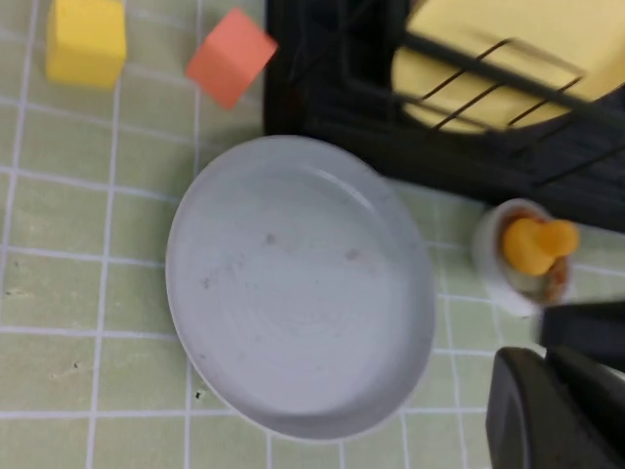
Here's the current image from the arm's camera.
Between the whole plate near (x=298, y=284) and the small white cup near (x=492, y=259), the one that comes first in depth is the whole plate.
